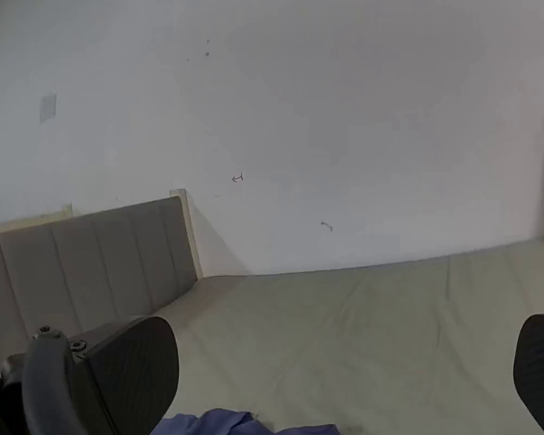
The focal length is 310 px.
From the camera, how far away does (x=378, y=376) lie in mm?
507

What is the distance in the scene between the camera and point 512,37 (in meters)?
0.761

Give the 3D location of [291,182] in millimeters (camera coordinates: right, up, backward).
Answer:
(72, 133, -1165)

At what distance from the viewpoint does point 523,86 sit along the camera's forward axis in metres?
0.792

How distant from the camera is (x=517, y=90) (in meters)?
0.804

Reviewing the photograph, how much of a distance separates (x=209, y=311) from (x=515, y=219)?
3.722 feet

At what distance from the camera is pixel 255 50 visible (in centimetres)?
111.8

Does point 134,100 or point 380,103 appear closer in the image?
point 380,103

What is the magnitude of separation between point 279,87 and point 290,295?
757 mm

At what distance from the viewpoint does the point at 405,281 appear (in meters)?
0.891

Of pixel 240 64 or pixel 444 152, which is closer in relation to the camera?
pixel 444 152

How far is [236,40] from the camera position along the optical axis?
113.8 centimetres

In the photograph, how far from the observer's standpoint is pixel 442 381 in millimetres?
432

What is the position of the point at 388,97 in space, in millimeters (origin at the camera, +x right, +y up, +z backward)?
(406, 428, -983)

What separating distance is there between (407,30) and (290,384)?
3.808 ft

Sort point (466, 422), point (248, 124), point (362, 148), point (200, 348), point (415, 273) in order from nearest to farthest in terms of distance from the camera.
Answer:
point (466, 422)
point (200, 348)
point (415, 273)
point (362, 148)
point (248, 124)

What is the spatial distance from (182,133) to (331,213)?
28.34 inches

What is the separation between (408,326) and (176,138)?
114.7 cm

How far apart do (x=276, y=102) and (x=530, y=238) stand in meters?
1.128

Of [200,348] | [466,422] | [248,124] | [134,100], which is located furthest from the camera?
[134,100]

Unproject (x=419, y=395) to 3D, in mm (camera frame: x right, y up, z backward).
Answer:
(220, -307, -423)

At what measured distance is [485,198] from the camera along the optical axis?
0.930m
